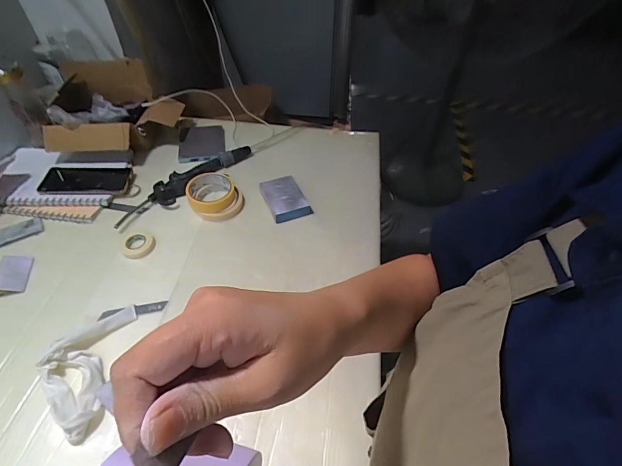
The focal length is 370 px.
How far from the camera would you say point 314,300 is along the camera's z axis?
19.3 cm

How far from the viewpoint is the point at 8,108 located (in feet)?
2.467

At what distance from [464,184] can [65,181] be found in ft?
4.917

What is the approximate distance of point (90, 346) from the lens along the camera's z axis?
52.4 centimetres

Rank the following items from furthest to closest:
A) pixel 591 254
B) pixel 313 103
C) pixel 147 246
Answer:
pixel 313 103
pixel 147 246
pixel 591 254

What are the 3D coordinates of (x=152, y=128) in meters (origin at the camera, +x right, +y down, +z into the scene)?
(-0.335, -0.222, 0.787)

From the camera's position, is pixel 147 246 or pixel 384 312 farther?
pixel 147 246

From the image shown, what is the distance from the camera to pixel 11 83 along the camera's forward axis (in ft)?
2.388

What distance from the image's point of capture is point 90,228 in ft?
2.220

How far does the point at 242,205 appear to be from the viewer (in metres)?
0.719

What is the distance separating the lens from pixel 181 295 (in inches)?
23.45

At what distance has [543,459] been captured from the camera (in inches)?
6.01

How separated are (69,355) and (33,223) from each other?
30.9 centimetres

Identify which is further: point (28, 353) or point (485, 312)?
point (28, 353)

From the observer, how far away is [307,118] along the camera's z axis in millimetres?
1058

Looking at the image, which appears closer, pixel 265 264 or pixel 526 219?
pixel 265 264

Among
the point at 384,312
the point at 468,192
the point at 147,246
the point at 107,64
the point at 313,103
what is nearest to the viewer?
the point at 384,312

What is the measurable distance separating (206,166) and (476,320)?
65.2 centimetres

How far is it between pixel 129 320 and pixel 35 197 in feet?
1.139

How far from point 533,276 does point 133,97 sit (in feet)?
2.903

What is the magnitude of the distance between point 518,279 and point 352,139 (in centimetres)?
65.3

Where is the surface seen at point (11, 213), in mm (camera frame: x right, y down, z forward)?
(-554, -36, 688)

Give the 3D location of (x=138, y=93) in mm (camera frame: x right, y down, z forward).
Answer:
(-384, -310, 825)
